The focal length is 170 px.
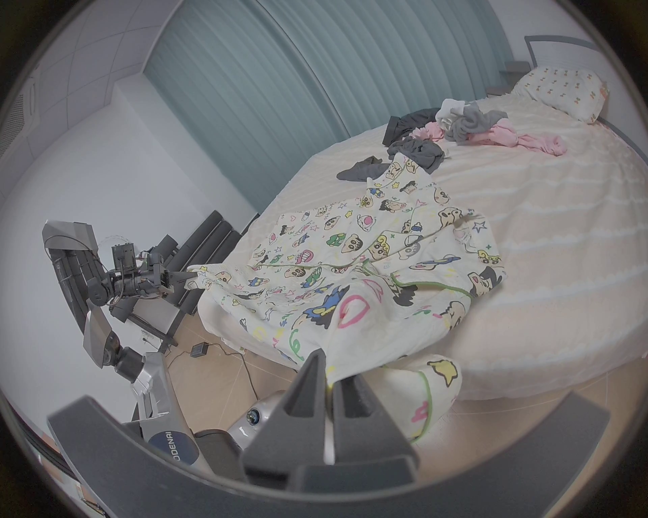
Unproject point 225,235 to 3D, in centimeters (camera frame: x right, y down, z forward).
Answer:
(-123.4, -29.7, 201.2)

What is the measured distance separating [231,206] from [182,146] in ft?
3.365

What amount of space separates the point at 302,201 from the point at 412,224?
512mm

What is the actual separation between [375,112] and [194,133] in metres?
2.118

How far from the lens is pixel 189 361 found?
110.8cm

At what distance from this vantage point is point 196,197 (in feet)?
5.830

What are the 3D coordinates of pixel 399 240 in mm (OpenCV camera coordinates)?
(125, -31, 273)

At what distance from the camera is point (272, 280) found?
38.4cm

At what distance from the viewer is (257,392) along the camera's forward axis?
2.214 feet

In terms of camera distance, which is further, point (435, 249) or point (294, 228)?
point (294, 228)

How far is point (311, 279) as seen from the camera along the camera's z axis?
303 millimetres

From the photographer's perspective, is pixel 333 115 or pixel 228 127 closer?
pixel 333 115

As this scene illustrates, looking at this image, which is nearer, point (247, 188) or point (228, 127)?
point (228, 127)

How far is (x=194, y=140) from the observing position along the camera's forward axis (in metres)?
1.657

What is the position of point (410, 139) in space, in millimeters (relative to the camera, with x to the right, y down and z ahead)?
(314, -433, 516)

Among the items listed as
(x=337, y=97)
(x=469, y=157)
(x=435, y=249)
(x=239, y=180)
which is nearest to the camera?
(x=435, y=249)

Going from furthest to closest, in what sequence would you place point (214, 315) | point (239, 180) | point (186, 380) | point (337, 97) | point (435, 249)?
point (239, 180), point (337, 97), point (186, 380), point (214, 315), point (435, 249)

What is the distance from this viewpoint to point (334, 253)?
34.5 cm

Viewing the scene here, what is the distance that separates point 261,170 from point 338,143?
1.137 metres

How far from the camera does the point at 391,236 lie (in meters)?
0.285

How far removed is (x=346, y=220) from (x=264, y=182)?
2021 mm

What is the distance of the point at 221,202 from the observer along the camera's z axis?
202.6 centimetres

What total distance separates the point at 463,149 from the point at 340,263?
1.622ft
